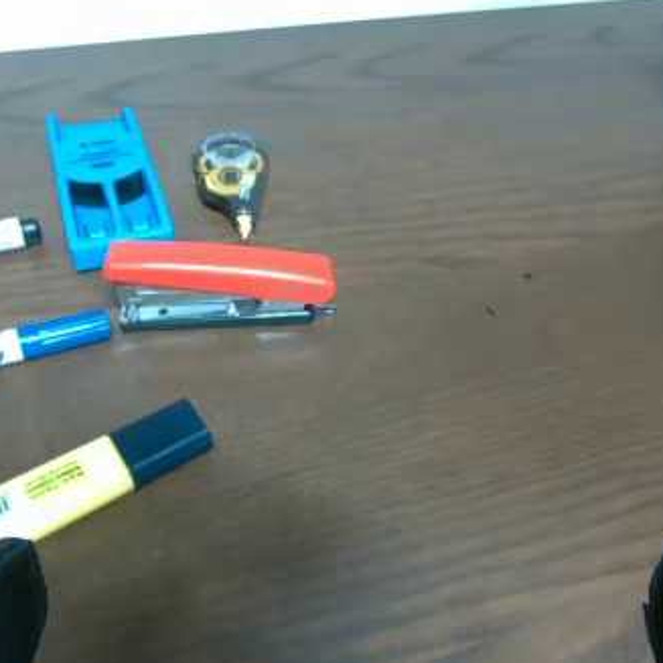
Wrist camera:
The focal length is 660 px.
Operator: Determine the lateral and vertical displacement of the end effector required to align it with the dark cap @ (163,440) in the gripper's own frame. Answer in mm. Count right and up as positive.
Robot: (-68, -72)
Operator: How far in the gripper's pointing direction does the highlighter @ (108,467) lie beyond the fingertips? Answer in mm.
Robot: 127
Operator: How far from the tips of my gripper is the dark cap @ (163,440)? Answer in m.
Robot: 0.171
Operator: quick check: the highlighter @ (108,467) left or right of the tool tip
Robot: left
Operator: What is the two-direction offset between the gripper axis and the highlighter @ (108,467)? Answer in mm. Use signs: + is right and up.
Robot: (-85, -76)
